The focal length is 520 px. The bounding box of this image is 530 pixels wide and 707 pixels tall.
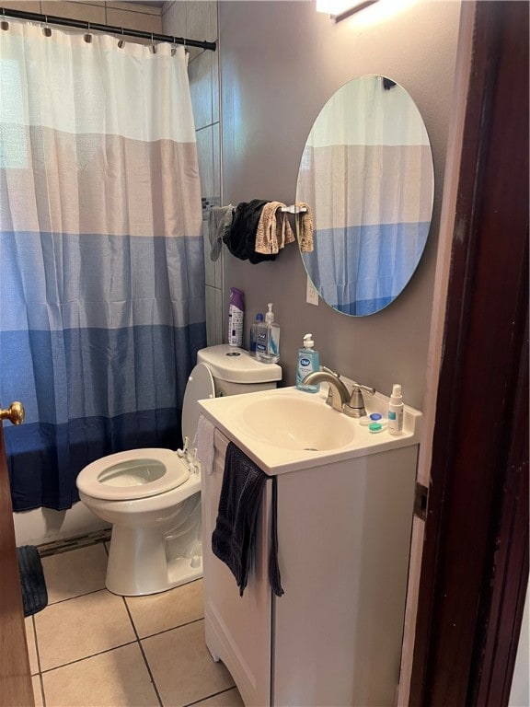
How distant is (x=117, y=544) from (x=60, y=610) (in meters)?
0.30

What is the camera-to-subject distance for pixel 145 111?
215cm

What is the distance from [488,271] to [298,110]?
1346mm

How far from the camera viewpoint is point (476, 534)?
2.29ft

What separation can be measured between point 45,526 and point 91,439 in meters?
0.45

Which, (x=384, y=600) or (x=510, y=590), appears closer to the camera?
(x=510, y=590)

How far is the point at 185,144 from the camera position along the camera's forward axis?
2223mm

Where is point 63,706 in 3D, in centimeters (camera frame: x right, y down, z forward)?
(-61, 107, 158)

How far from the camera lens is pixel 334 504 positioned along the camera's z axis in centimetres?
132

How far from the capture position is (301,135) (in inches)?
69.2

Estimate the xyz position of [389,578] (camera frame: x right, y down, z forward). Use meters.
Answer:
(0.34, 0.62, 1.44)

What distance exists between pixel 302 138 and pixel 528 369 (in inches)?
54.3

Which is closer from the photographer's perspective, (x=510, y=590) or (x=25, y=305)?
(x=510, y=590)

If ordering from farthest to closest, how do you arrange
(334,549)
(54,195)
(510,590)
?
(54,195), (334,549), (510,590)

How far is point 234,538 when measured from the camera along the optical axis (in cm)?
137

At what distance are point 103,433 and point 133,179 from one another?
111 centimetres

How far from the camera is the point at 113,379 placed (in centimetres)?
230

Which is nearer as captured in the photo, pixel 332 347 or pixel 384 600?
pixel 384 600

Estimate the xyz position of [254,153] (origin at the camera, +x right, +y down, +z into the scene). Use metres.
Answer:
(-0.04, -0.79, 2.05)

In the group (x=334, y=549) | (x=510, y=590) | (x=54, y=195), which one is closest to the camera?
(x=510, y=590)

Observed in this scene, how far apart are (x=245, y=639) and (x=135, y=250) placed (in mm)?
1545

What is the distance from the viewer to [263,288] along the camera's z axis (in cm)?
211

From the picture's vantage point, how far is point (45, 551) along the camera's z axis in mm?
2320
